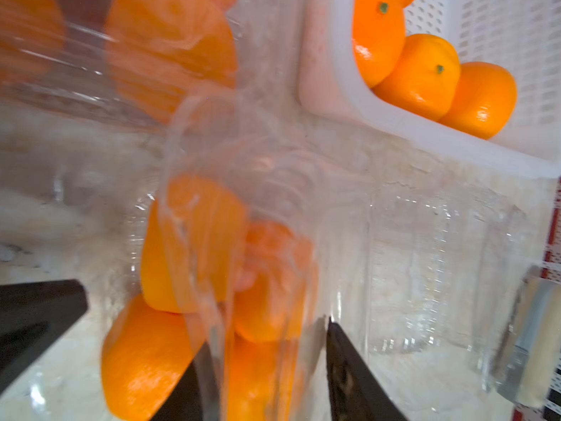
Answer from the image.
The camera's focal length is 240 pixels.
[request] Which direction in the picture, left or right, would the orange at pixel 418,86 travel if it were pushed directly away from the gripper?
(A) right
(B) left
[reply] (A)
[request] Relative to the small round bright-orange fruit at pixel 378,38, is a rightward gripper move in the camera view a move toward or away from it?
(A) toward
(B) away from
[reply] (A)
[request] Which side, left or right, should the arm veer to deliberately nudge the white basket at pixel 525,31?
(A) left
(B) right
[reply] (B)
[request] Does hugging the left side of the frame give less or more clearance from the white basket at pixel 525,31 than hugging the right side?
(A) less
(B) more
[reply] (B)
